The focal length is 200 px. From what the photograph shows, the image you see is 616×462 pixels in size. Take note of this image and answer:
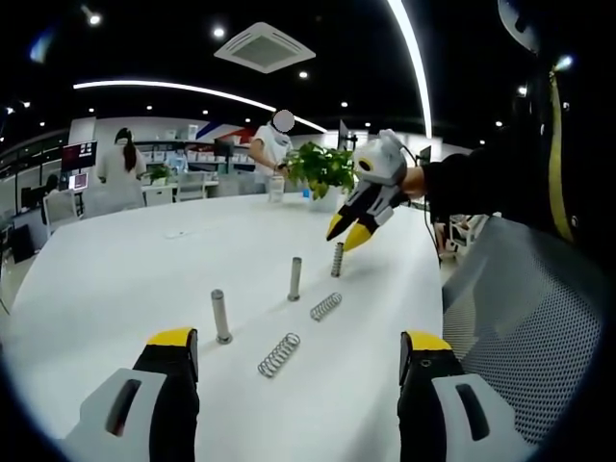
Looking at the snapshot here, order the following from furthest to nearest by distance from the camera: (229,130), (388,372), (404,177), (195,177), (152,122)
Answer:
(229,130)
(152,122)
(195,177)
(404,177)
(388,372)

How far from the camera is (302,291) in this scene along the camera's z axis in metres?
0.29

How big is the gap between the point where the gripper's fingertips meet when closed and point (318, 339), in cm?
9.5

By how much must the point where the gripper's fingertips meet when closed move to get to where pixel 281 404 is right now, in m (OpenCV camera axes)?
(-0.021, 0.069, 0.003)

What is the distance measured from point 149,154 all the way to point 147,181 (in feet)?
4.07

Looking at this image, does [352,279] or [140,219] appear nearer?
[352,279]

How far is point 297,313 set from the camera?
23.9 centimetres

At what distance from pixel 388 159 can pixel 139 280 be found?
0.43 meters

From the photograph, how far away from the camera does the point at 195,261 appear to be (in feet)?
1.12

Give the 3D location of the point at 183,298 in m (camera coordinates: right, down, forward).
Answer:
(-0.162, 0.080, 0.230)

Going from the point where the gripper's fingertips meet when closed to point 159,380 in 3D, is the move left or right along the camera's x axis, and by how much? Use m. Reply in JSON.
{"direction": "left", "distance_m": 0.058}

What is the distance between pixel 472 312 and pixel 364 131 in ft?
18.84

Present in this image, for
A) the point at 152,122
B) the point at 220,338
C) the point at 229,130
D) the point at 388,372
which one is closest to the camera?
the point at 388,372

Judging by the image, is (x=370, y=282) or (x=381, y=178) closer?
(x=381, y=178)

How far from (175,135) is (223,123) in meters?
1.63

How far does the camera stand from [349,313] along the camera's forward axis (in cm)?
24.4

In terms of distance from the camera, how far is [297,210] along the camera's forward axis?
954mm

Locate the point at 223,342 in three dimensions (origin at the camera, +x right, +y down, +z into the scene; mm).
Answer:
(-81, 104, 175)

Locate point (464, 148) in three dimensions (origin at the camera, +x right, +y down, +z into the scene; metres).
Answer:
(3.978, -2.244, 3.527)

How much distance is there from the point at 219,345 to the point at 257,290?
11.4cm

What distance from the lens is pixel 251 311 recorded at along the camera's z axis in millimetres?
231

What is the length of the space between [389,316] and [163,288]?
1.050 ft

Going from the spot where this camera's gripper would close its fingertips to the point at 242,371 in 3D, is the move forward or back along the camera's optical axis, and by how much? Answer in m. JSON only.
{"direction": "forward", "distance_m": 0.031}

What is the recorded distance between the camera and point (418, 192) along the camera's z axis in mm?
313

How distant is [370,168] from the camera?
294 millimetres

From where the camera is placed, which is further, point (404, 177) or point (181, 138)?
point (181, 138)

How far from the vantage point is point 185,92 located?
10.675ft
